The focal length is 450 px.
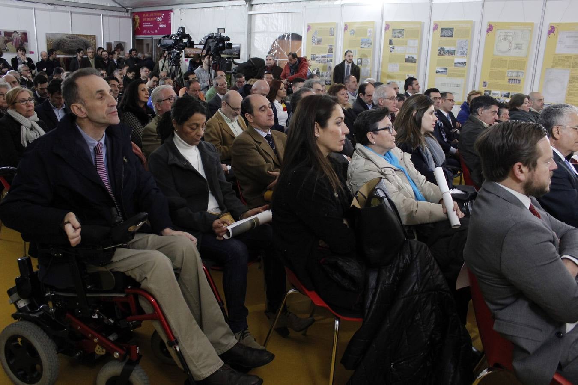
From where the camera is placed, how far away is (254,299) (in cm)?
293

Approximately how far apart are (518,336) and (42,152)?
6.18 feet

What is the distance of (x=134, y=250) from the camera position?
1.81 m

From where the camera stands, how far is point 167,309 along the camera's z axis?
5.70 ft

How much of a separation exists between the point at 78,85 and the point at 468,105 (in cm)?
598

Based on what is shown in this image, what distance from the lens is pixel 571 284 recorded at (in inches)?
54.9

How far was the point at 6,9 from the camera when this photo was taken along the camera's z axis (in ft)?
39.9

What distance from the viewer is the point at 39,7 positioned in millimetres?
12695

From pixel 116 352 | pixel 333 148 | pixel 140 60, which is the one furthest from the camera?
pixel 140 60

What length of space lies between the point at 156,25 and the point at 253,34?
4439 mm

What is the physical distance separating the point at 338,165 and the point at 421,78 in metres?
7.19

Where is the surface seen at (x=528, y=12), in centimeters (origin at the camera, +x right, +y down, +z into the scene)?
(401, -302, 751)

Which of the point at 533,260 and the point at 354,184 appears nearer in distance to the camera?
the point at 533,260

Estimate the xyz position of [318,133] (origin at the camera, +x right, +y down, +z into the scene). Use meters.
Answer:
(0.14, -0.27, 2.10)

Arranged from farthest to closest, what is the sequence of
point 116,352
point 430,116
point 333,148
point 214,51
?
point 214,51 > point 430,116 > point 333,148 > point 116,352

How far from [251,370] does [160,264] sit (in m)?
0.79

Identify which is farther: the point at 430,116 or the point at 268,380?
the point at 430,116

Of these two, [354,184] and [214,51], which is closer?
[354,184]

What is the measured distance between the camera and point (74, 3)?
1335 centimetres

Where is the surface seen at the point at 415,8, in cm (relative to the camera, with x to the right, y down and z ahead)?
(244, -355, 864)

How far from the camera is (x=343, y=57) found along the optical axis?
9.84m

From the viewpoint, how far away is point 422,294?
1.84m

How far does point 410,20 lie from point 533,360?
27.8 ft
